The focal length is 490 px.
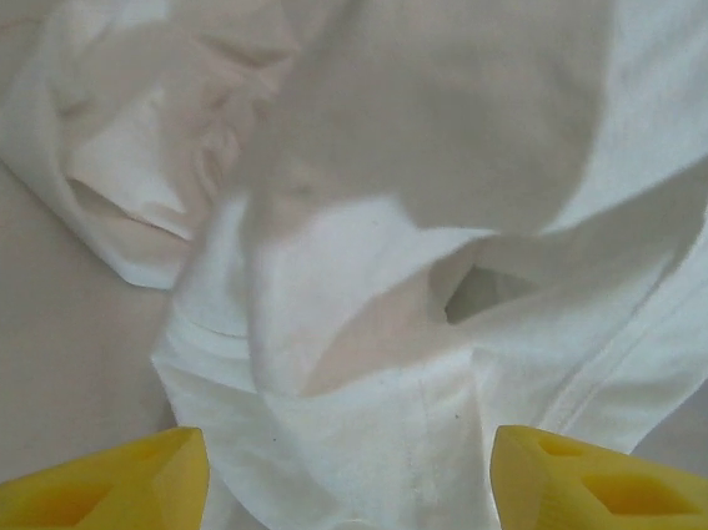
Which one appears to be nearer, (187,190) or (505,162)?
(505,162)

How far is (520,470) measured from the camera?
0.081 m

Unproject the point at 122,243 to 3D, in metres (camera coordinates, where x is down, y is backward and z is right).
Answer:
(-0.010, -0.223, -0.106)

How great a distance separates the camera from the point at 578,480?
0.229 feet

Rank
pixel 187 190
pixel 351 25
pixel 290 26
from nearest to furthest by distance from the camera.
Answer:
pixel 351 25 < pixel 187 190 < pixel 290 26

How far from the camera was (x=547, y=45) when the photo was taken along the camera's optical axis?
89 mm

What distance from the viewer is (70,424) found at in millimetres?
201

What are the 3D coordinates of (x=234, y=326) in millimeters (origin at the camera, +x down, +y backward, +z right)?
(18, -141, -35)

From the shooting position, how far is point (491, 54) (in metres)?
0.091

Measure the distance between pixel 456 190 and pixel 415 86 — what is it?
0.076 feet

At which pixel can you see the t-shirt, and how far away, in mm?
[441, 132], 99 mm

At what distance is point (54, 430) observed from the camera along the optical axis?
19.7 cm

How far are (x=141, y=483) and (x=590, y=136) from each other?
9.5 centimetres

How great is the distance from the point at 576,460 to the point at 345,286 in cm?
6.4

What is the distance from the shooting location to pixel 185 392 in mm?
171

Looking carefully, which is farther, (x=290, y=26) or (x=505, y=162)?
(x=290, y=26)

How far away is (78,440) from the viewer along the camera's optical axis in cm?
20.0

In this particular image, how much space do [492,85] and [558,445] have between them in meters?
0.065
